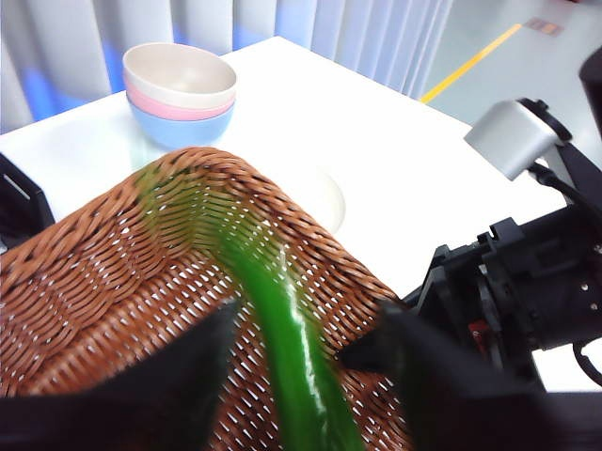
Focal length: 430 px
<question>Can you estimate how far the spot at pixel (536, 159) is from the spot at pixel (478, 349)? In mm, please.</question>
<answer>102</answer>
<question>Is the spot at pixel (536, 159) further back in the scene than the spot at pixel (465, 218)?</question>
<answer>No</answer>
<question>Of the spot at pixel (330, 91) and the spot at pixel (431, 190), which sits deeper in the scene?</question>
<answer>spot at pixel (330, 91)</answer>
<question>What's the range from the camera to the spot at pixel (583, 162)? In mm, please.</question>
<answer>211</answer>
